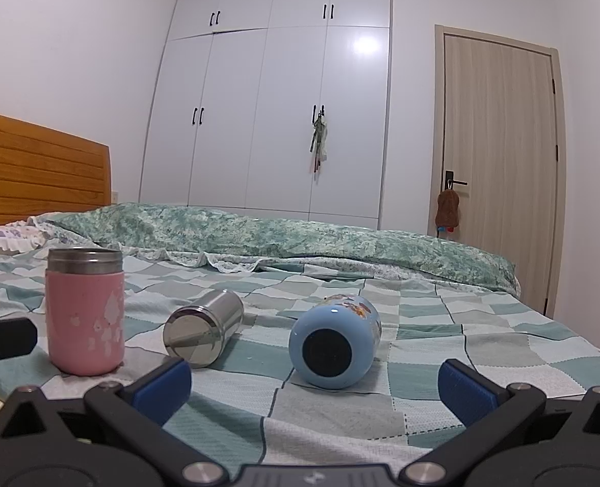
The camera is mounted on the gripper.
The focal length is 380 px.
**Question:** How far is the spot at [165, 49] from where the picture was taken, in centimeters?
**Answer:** 260.9 cm

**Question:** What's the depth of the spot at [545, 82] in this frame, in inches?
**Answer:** 79.3 in

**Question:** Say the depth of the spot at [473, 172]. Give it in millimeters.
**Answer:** 2143 mm

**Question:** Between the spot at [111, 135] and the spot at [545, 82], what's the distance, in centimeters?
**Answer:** 294.4 cm

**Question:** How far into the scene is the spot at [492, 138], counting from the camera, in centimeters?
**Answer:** 211.4 cm

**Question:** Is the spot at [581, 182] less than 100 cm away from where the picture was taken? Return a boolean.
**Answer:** false

